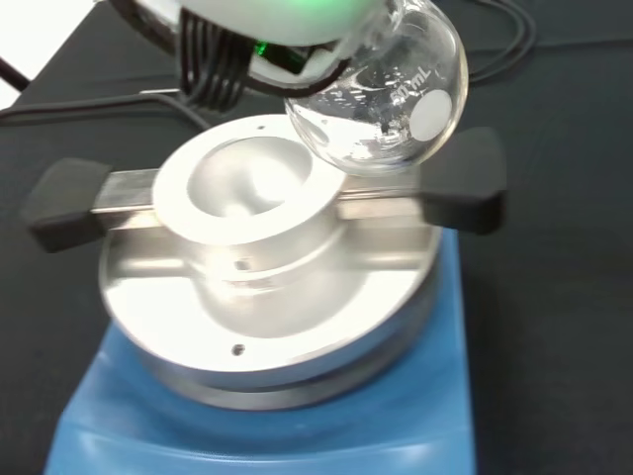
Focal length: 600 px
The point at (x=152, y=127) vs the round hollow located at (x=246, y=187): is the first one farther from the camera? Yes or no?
yes
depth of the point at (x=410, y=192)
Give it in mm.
Roughly 221 mm from the viewpoint.
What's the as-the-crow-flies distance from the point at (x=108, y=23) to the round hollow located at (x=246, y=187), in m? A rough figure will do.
Roughly 0.47 m in a straight line.
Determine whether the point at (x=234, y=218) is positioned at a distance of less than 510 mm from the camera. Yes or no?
yes
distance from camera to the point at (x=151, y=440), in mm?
Maybe 227 mm.
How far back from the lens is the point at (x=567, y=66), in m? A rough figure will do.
It's roughly 0.45 m from the lens.
